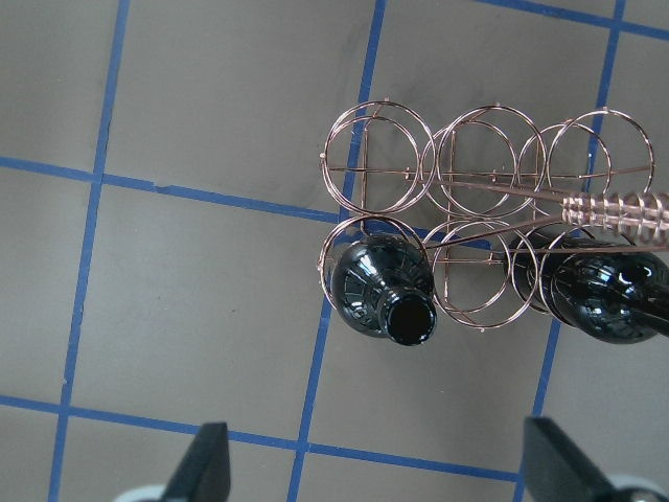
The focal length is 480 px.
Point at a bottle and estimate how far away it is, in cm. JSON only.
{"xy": [377, 261], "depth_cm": 32.4}
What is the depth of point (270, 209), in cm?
47.9
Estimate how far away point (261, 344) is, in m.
0.489
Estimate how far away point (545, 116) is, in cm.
48.2
